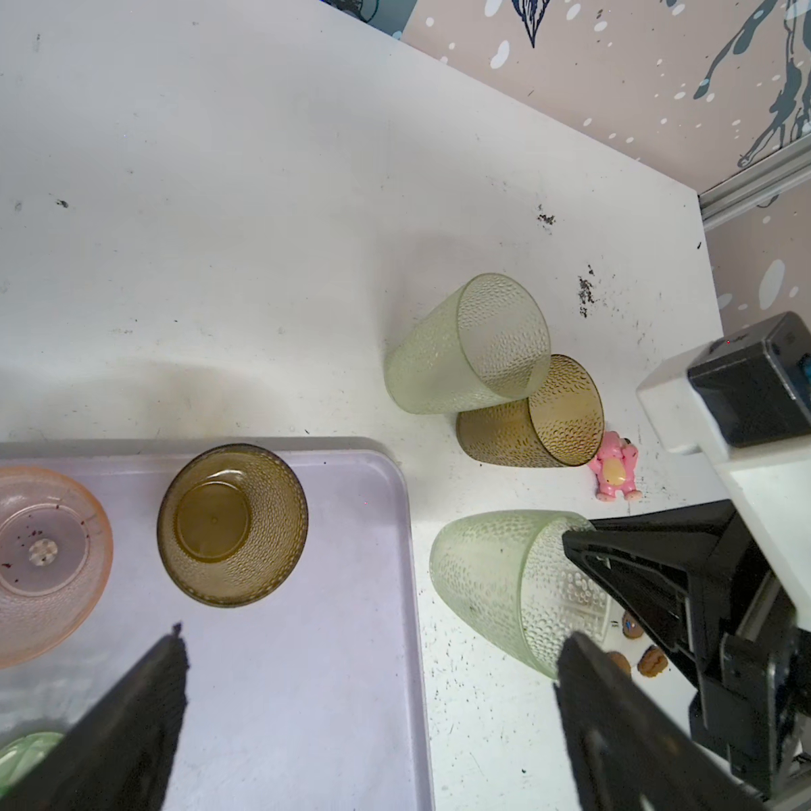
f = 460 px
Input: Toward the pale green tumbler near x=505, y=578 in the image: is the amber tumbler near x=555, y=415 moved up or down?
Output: Down
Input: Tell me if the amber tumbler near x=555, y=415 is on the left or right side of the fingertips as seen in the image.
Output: Right
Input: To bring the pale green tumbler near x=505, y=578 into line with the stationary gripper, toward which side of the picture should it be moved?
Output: Left
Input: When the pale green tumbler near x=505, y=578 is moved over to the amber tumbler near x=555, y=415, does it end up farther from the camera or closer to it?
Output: Farther
